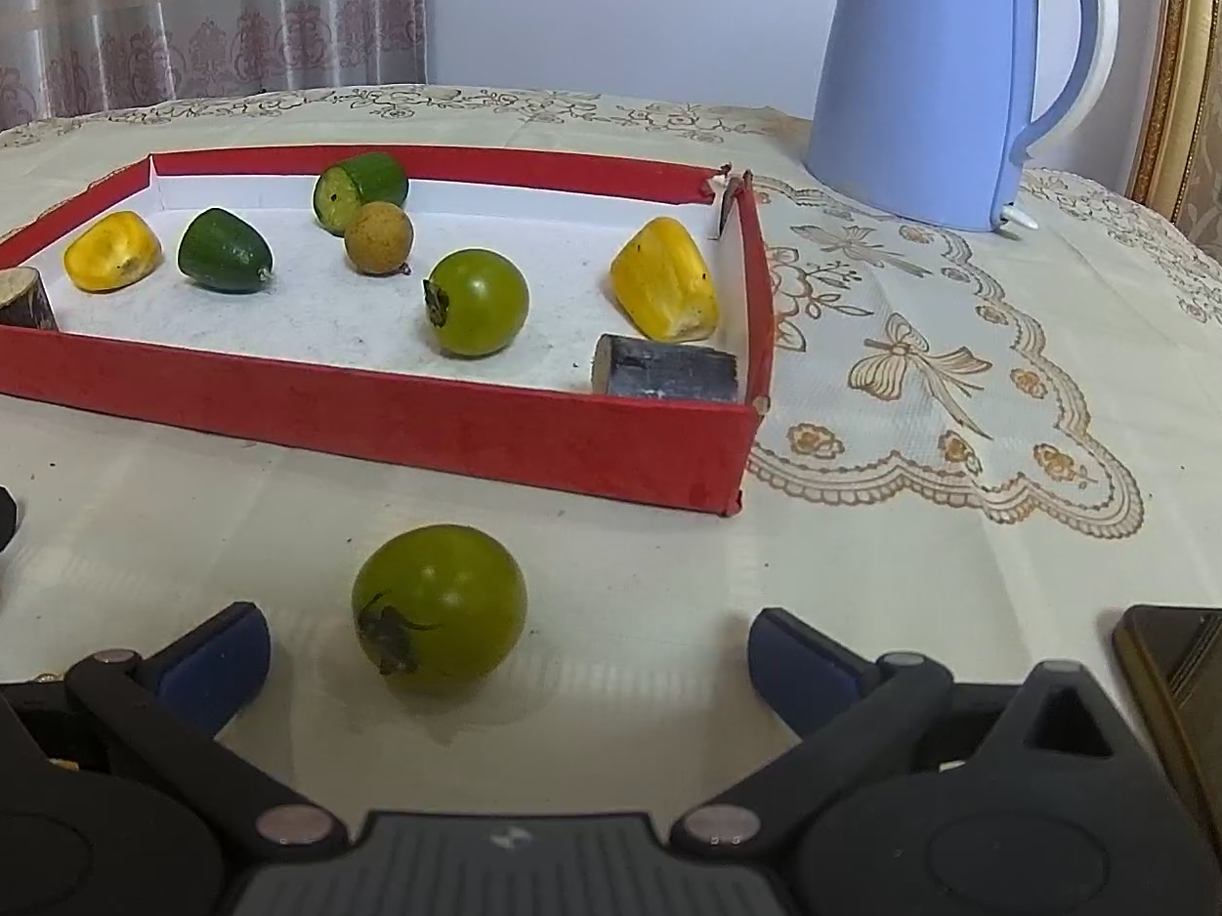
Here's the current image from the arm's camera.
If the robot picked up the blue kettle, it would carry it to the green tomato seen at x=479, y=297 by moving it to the left in the frame.
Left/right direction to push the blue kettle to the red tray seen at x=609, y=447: left.
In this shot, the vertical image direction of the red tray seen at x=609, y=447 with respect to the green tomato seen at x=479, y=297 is down.
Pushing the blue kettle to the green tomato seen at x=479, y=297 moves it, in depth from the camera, closer
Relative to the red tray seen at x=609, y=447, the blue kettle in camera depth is farther.
